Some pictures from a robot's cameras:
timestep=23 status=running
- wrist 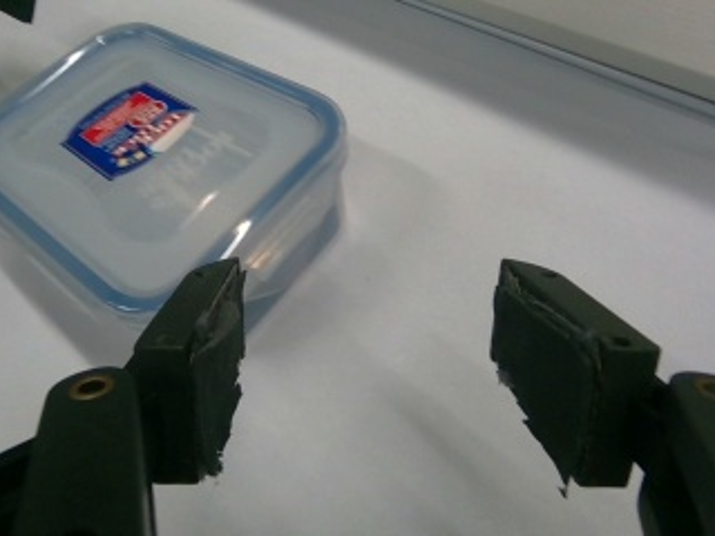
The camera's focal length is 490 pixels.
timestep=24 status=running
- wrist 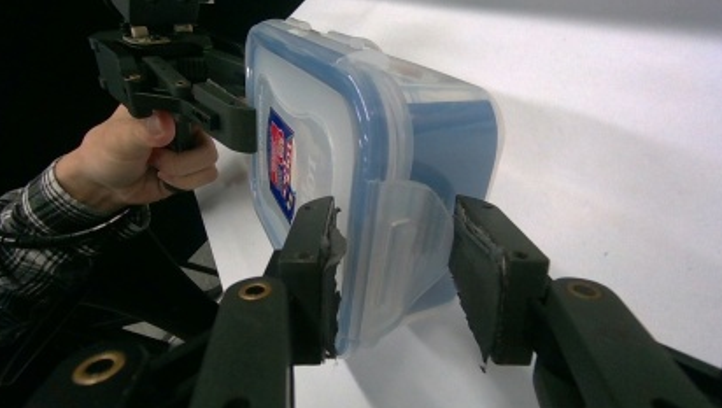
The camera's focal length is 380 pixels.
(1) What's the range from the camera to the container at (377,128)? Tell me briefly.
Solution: Approximately 8.0cm.
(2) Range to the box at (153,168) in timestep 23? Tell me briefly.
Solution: Maybe 14.2cm.
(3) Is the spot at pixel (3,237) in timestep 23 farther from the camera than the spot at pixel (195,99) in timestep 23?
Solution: Yes
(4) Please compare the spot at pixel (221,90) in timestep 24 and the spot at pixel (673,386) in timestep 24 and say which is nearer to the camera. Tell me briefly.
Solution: the spot at pixel (673,386) in timestep 24
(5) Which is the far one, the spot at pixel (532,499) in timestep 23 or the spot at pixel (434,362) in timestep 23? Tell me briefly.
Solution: The spot at pixel (434,362) in timestep 23, I'd say.
